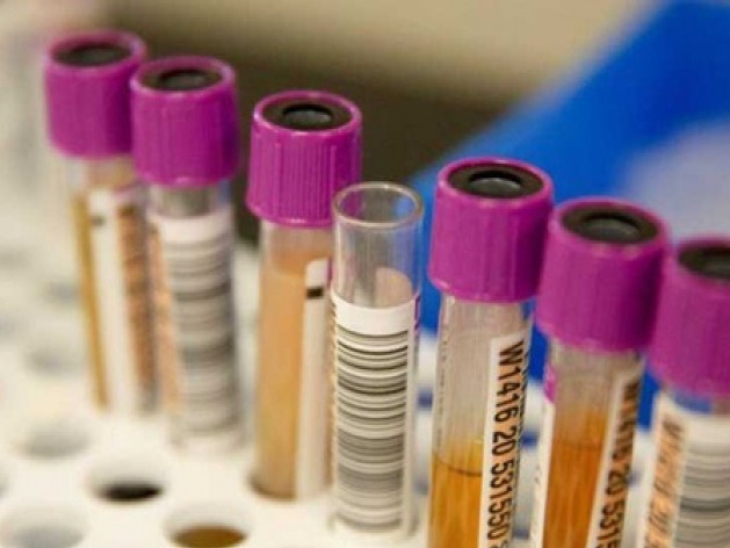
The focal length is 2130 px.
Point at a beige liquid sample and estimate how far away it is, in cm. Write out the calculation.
Pixel: (283, 355)
Edges: (276, 495), (290, 230)
Span in pixels = sqrt((290 - 276)^2 + (495 - 230)^2) = 265 px
Actual span: about 4.0 cm
Distance from the camera = focal length * actual span / span in pixels = 2130 * 4.0 / 265 = 32.2 cm
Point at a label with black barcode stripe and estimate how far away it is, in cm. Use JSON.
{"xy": [600, 509], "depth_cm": 28.7}
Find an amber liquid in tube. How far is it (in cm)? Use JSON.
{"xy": [582, 478], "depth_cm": 28.6}
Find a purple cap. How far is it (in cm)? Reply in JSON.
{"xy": [721, 318], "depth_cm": 26.2}
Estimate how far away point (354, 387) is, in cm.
30.3
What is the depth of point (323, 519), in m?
0.326
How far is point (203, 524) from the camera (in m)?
0.330
